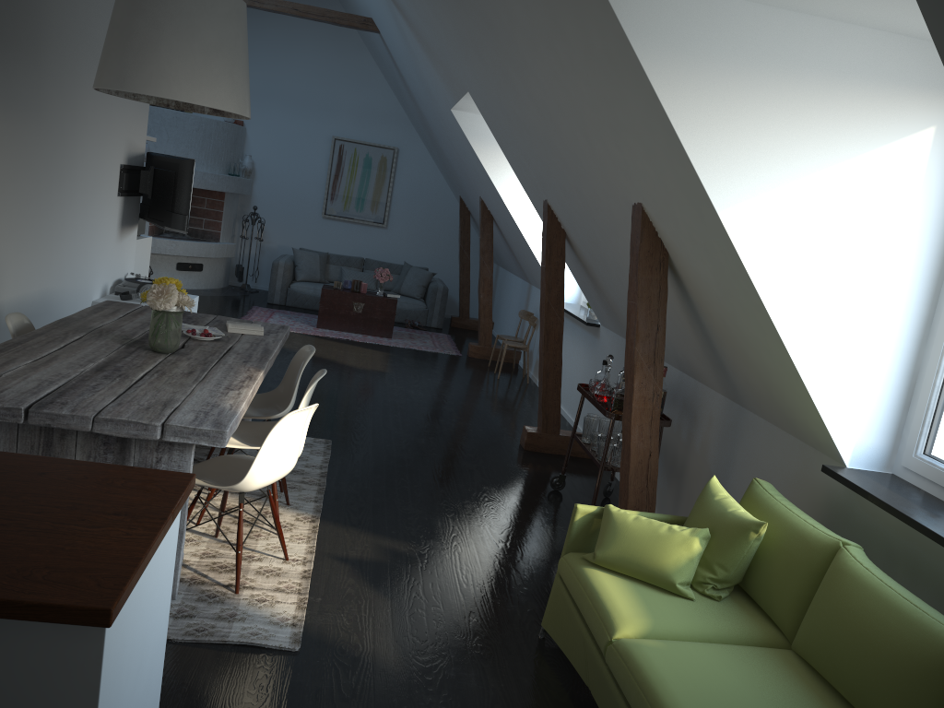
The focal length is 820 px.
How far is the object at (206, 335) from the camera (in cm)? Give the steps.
Edge pixels: (183, 332), (224, 336)
Actual span ≈ 22.5 cm
Span in pixels = sqrt((224 - 183)^2 + (336 - 332)^2) = 41 px
Distance from the camera = focal length * actual span / span in pixels = 820 * 22.5 / 41 = 450.0 cm
